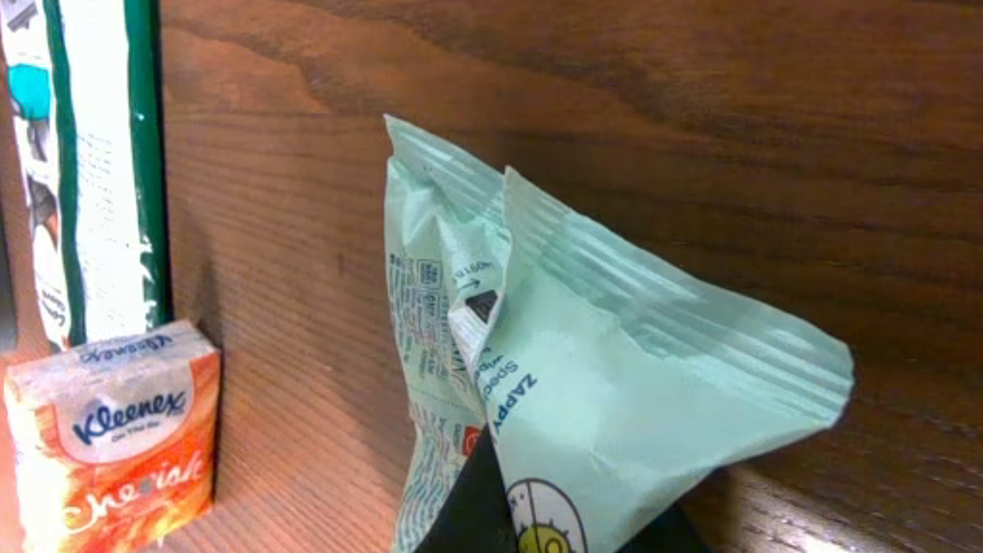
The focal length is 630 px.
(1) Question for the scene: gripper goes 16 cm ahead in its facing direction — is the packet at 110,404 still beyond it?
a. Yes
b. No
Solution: b
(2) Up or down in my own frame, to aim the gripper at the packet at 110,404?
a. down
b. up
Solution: a
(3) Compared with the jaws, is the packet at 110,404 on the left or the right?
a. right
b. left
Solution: b
